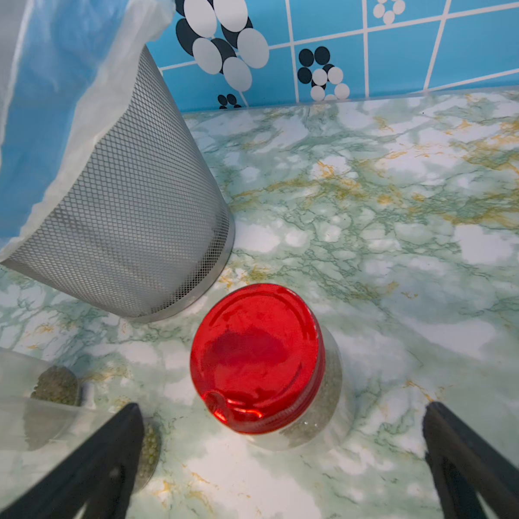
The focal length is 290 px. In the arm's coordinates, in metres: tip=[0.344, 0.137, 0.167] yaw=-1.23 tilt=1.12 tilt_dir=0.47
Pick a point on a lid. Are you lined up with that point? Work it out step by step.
Lid: at (257, 355)
Going straight down, the gripper lands at: (332, 455)
Offset right in the image ≈ -0.015 m
Offset up in the image ≈ 0.027 m
Image right, in the arm's axes = (cos(yaw), sin(yaw)) = (cos(-1.23), sin(-1.23)) = (0.334, -0.942)
Image up, in the arm's axes = (-sin(yaw), cos(yaw)) = (0.942, 0.334)
Move = offset right × image right + offset up × image up = -0.015 × (0.334, -0.942) + 0.027 × (0.942, 0.334) = (0.020, 0.023) m
New position = tip + move = (0.344, 0.137) + (0.020, 0.023) = (0.364, 0.160) m
Distance to move = √(0.020² + 0.023²) = 0.030 m
Lined up (within 0.02 m)? 0.030 ≥ 0.02, so no
